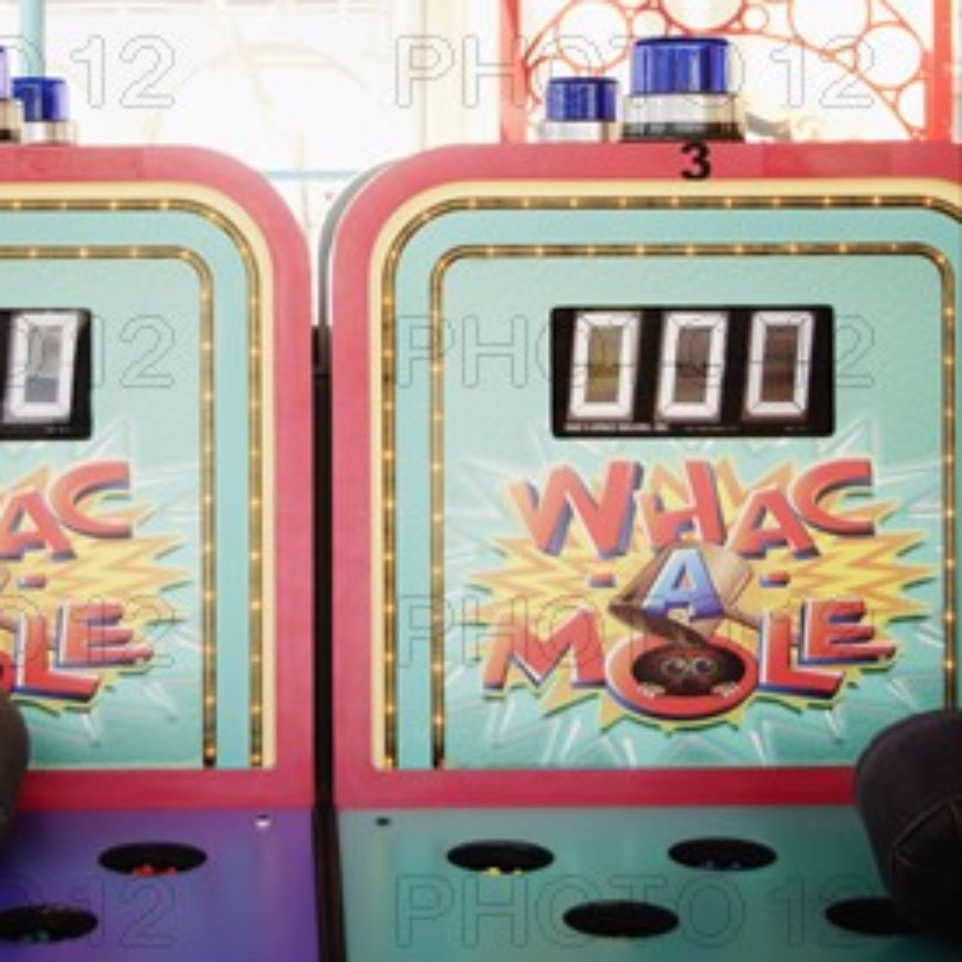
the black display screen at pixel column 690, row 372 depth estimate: 2.7 metres
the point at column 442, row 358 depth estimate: 2.7 metres
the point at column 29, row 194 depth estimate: 2.7 metres
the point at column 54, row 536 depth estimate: 2.7 metres
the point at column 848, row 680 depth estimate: 2.7 metres
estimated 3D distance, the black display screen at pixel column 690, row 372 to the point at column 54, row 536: 0.6 metres
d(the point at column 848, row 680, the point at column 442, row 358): 0.5 metres
